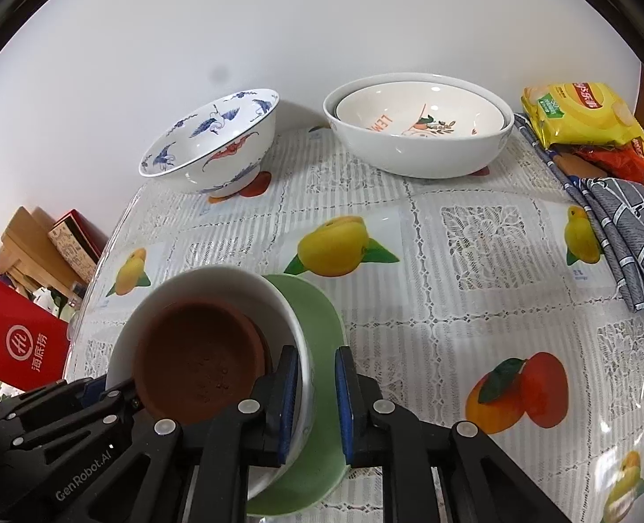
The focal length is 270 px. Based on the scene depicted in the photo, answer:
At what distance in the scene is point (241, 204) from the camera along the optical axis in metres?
0.285

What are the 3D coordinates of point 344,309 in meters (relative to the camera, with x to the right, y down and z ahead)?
(0.016, 0.033, 0.188)

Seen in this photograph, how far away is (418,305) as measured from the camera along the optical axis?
0.583 ft

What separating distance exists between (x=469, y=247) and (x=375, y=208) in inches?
3.46

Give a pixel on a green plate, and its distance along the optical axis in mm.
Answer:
[324,320], 142 mm

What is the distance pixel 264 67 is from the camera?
29.5 cm

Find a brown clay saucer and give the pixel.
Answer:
(200, 360)

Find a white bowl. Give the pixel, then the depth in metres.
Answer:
(218,285), 0.137 metres

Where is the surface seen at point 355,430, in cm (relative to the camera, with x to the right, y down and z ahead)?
(1.0, 4.8, 6.7)

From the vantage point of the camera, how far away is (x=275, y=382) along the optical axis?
0.285ft

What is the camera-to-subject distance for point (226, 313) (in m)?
0.126

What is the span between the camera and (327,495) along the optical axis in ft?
0.290

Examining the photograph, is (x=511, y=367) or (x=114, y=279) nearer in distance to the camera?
(x=511, y=367)

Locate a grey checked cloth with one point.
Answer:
(620, 232)

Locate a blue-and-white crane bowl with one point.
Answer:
(213, 143)

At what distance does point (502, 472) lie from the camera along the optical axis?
0.042 metres

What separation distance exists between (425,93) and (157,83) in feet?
1.245

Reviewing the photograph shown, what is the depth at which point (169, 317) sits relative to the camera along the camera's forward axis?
0.126 metres

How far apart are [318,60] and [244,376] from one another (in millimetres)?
365

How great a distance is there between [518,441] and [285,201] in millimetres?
283

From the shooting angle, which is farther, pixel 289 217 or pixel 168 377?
pixel 289 217

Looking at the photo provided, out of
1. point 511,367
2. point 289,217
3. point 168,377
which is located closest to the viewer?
point 168,377

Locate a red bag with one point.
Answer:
(27, 342)
